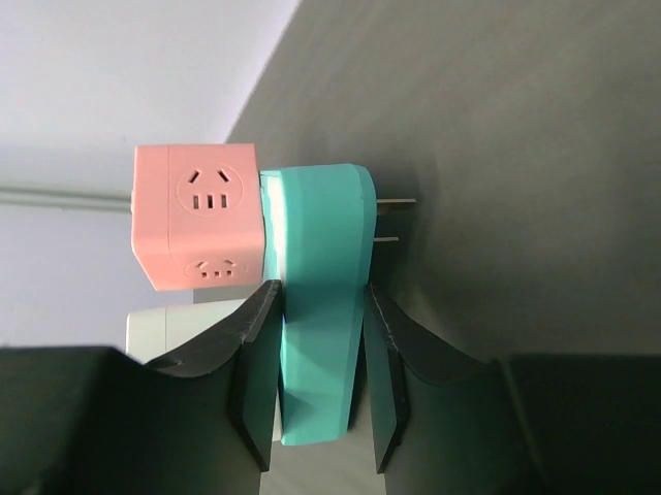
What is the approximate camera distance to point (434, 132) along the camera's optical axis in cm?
14.3

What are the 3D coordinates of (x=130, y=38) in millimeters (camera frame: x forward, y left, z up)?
(307, 155, 160)

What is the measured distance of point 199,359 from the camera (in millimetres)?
78

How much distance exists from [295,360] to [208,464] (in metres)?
0.09

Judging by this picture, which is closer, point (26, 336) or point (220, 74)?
point (220, 74)

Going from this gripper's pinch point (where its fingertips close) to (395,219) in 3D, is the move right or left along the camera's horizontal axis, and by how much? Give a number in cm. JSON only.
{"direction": "right", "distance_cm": 2.8}

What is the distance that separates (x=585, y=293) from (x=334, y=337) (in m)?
0.08

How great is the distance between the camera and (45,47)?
1.023 ft

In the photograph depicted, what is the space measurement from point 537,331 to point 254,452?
0.08 meters

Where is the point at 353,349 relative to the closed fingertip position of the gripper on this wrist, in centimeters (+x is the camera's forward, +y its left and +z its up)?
(0.5, -1.1, -2.1)

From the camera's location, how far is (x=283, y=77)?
11.15 inches

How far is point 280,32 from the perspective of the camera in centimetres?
29.3

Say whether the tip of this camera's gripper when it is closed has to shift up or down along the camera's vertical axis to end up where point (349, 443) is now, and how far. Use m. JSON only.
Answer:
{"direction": "down", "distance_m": 0.074}

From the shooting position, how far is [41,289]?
59.3cm

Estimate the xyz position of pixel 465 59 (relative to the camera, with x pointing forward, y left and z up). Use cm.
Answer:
(13.1, -4.3, 6.1)

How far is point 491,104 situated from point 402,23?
65mm

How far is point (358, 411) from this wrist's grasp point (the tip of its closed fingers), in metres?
0.07

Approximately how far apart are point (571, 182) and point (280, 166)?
0.21m

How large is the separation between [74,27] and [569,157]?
344 millimetres

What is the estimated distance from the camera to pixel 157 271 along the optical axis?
0.17 meters

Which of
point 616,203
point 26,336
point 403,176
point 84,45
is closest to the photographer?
point 616,203

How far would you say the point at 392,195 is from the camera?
164 millimetres

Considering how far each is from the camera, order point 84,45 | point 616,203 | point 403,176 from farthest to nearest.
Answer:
point 84,45, point 403,176, point 616,203

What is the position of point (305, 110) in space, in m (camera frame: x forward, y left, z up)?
(0.247, 0.016, 0.083)

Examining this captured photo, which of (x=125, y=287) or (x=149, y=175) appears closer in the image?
(x=149, y=175)

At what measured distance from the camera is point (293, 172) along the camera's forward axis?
0.13 m

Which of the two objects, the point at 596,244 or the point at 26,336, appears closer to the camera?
the point at 596,244
